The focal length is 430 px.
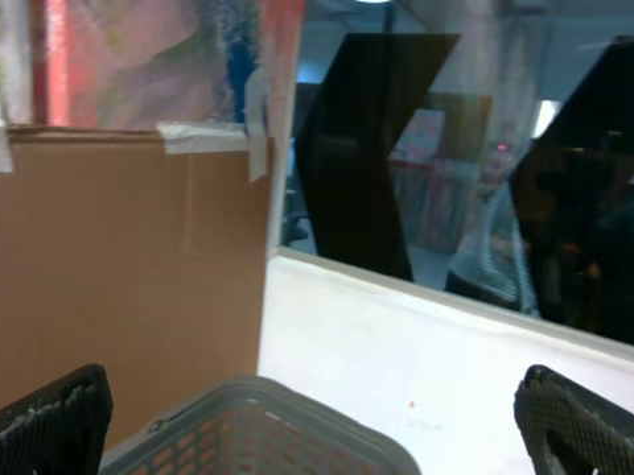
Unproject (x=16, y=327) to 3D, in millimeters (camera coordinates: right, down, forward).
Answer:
(-339, 102, 473)

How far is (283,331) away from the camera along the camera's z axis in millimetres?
896

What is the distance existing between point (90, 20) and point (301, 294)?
57.2cm

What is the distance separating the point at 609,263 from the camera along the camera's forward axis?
624 millimetres

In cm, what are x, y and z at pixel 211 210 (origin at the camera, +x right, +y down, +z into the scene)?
(-17.3, -4.4, 70.2)

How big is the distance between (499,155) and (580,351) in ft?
1.032

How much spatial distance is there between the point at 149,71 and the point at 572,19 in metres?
0.583

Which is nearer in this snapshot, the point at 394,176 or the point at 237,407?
the point at 237,407

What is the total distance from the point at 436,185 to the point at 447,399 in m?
0.368

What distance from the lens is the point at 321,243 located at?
34.08 inches

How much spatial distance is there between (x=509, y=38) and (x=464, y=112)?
0.394 ft

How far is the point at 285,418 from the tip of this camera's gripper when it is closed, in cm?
52.0

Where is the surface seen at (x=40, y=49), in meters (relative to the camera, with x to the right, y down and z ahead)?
(-0.289, -0.197, 0.439)

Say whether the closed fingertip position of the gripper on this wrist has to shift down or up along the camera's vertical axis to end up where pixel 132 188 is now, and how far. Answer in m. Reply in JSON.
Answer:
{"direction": "up", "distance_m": 0.099}

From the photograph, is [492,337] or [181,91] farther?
[492,337]

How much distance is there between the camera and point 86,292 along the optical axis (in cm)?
53.9

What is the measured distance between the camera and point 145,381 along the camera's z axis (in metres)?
0.659

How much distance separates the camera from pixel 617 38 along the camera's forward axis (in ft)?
1.894

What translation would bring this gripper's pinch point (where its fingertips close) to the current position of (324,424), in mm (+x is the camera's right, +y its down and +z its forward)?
(11, 203, 446)

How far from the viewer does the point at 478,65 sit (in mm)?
668

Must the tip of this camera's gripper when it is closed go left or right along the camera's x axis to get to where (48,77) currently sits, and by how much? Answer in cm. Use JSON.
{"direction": "left", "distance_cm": 28.6}

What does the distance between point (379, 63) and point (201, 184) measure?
37.1 centimetres

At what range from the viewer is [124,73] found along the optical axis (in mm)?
524

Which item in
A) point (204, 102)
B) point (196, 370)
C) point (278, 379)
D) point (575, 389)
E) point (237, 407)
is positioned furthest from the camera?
point (278, 379)

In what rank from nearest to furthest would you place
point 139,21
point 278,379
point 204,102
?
point 139,21, point 204,102, point 278,379

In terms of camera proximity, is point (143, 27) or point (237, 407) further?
point (237, 407)

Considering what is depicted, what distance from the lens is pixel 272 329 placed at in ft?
2.984
